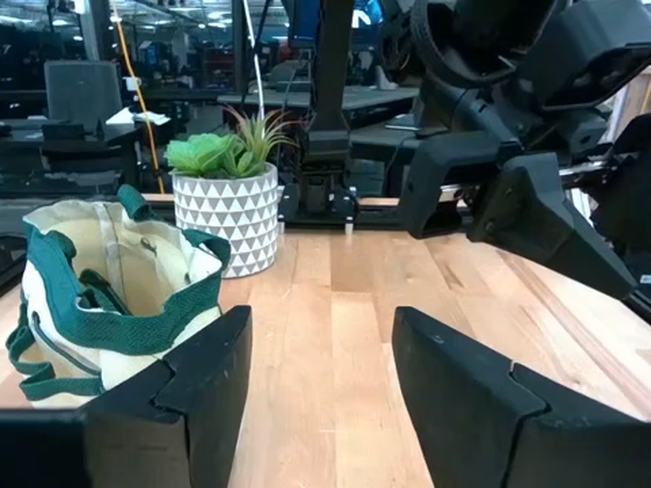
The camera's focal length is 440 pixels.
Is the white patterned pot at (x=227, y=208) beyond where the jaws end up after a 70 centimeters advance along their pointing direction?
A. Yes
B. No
B
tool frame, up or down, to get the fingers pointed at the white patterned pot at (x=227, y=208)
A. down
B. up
A
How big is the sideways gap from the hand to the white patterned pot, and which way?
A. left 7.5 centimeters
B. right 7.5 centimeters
A
